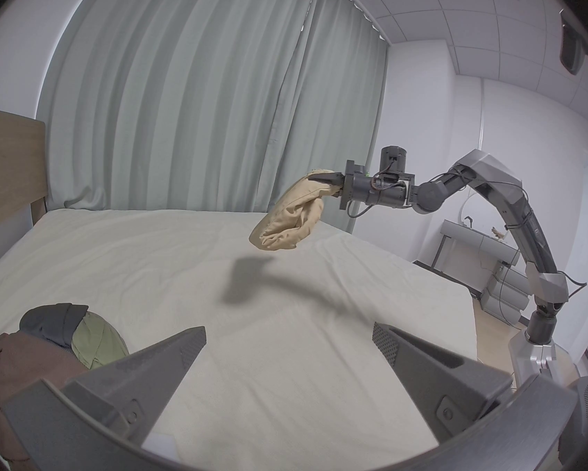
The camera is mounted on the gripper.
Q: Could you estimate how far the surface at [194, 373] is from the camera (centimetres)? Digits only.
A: 21.3
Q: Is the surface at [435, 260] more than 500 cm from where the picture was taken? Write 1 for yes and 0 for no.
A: 0
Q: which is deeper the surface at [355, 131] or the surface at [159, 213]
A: surface at [355, 131]
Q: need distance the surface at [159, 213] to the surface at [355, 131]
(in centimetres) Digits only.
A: 190.0
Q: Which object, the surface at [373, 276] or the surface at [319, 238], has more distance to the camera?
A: surface at [319, 238]
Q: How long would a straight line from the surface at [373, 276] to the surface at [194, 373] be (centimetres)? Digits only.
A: 69.1
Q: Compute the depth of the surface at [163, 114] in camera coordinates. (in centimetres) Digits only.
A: 72.9
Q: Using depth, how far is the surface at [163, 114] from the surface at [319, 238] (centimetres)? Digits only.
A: 115.2
